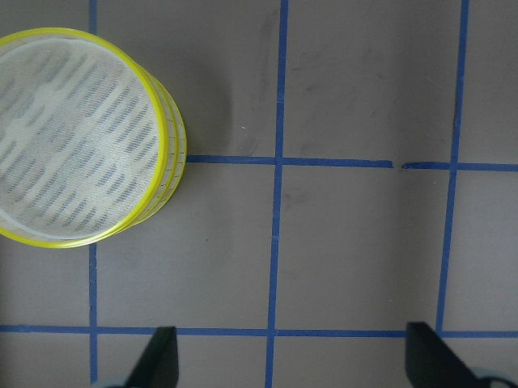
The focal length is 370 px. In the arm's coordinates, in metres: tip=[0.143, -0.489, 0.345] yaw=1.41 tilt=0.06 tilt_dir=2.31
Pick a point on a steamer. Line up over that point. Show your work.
Steamer: at (171, 153)
Where the gripper would land: (261, 224)
Offset right in the picture ≈ -0.098 m
Offset up in the picture ≈ 0.092 m
Picture right, in the arm's axes = (cos(yaw), sin(yaw)) = (cos(1.41), sin(1.41)) = (0.160, 0.987)
Picture up, in the arm's axes = (-sin(yaw), cos(yaw)) = (-0.987, 0.160)
Move = offset right × picture right + offset up × picture up = -0.098 × (0.160, 0.987) + 0.092 × (-0.987, 0.160) = (-0.106, -0.082) m
Goal = tip + move = (0.143, -0.489) + (-0.106, -0.082) = (0.037, -0.571) m
Distance to move = √((-0.106)² + (-0.082)²) = 0.134 m
Lined up before moving (within 0.02 m)? 0.134 ≥ 0.02, so no
